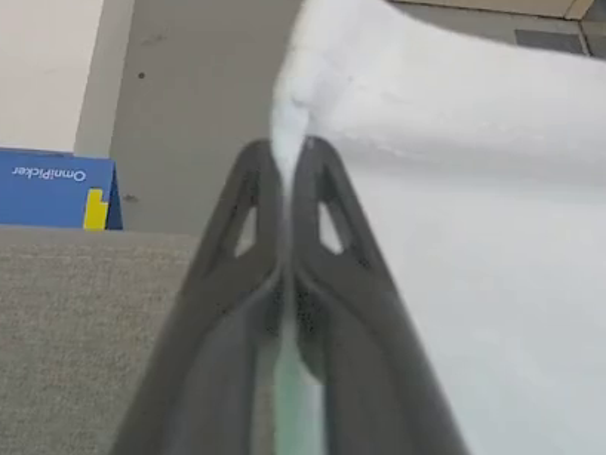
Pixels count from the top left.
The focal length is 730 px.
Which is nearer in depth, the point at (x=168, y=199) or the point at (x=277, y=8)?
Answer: The point at (x=168, y=199)
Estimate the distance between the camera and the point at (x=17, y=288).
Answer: 0.214 m
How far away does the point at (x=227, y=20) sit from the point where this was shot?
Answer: 0.722 m
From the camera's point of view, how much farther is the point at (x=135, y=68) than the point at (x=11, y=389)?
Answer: 0.482 m
